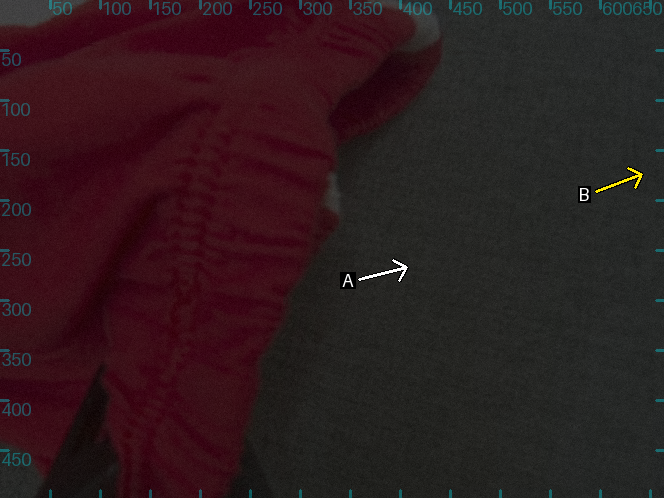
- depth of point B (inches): 5
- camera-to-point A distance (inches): 5
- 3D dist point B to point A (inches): 2
